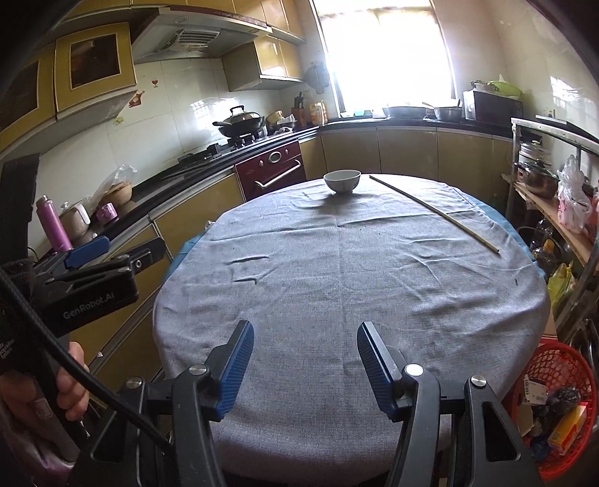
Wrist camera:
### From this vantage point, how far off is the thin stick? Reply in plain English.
About 431 mm.

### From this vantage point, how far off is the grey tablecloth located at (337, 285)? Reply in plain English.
About 367 mm.

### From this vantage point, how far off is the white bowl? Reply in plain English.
About 634 mm.

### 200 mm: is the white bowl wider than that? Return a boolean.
false

